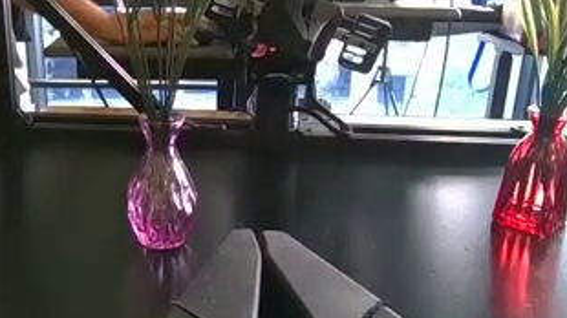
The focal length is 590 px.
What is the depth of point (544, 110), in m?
0.525
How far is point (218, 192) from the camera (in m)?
0.630
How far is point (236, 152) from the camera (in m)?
0.758
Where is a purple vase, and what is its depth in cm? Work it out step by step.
Pixel: (161, 192)
Opposite edges: (157, 117), (164, 250)
Apparent size = sqrt((164 - 157)**2 + (250 - 117)**2) = 133 px
Real size ~ 11.5 cm
Distance = focal length * real size / apparent size = 590 * 11.5 / 133 = 51.0 cm
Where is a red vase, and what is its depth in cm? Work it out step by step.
Pixel: (533, 201)
Opposite edges: (525, 232), (554, 115)
Apparent size = sqrt((554 - 525)**2 + (232 - 115)**2) = 121 px
Real size ~ 11.1 cm
Distance = focal length * real size / apparent size = 590 * 11.1 / 121 = 54.1 cm
